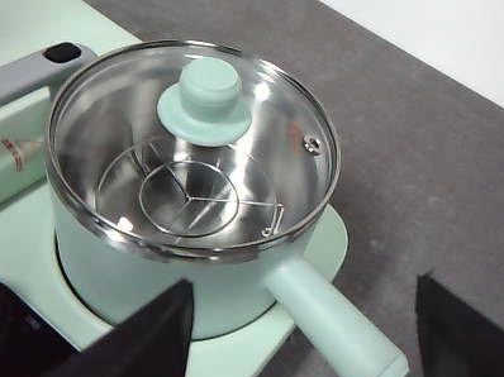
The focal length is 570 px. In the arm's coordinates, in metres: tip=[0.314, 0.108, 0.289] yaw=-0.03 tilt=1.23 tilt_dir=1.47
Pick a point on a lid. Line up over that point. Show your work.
Lid: at (180, 175)
Spot straight below the gripper: below the image
Error right in the image ≈ -0.049 m
Error up in the image ≈ 0.199 m
Image right, in the arm's axes = (cos(yaw), sin(yaw)) = (cos(-0.03), sin(-0.03)) = (1.000, -0.030)
Image up, in the arm's axes = (-sin(yaw), cos(yaw)) = (0.030, 1.000)
Move = error right × image right + error up × image up = -0.049 × (1.000, -0.030) + 0.199 × (0.030, 1.000) = (-0.043, 0.200) m
Goal = tip + move = (0.314, 0.108) + (-0.043, 0.200) = (0.271, 0.308) m
Distance to move = √((-0.043)² + 0.200²) = 0.205 m
Lined up before the move (within 0.02 m)? 0.205 ≥ 0.02, so no
